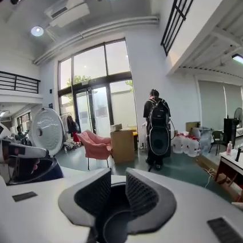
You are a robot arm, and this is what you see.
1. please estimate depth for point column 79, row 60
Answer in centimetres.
Along the camera's viewing axis, point column 79, row 60 is 331.9 centimetres out.
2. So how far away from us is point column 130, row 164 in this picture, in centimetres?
Point column 130, row 164 lies at roughly 187.3 centimetres from the camera.
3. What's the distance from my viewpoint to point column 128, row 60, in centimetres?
From where the picture was taken, point column 128, row 60 is about 298.7 centimetres away.
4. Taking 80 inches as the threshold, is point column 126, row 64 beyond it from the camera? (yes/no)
Yes
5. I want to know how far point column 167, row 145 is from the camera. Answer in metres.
In this image, the depth of point column 167, row 145 is roughly 1.264 metres.
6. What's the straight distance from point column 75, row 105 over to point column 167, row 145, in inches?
In the real scene, point column 75, row 105 and point column 167, row 145 are separated by 144.1 inches, point to point.
